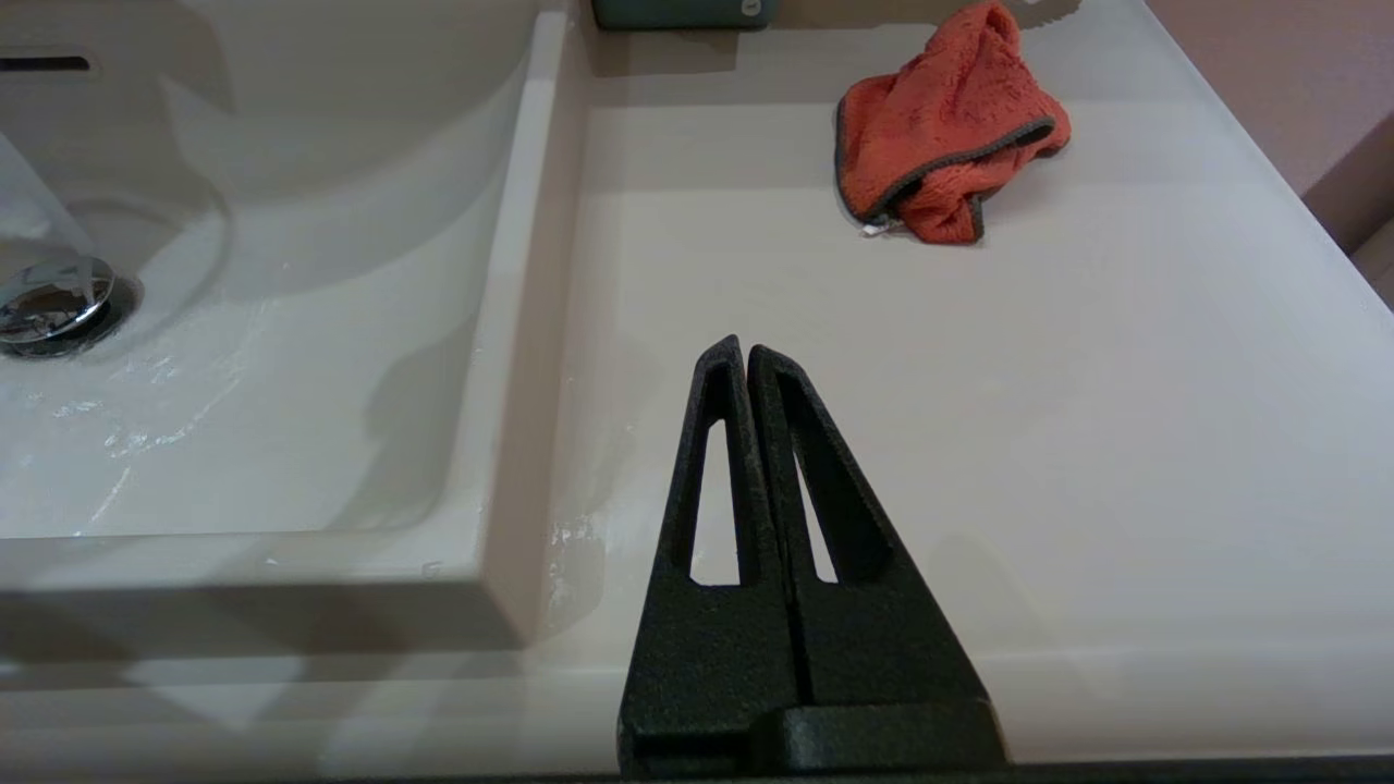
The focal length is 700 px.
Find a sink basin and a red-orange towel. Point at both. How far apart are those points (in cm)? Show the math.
Sink basin: pixel (273, 458), depth ≈ 31.5 cm
Red-orange towel: pixel (945, 123), depth ≈ 33.2 cm
Gap across the image ≈ 35.1 cm
Depth gap = 33.2 − 31.5 = 1.7 cm
Straight-line distance = √(gap across the image² + depth gap²) = √(35.1² + 1.7²) = 35.1 cm
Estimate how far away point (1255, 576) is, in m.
0.241
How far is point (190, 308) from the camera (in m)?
0.405
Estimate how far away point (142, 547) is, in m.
0.190
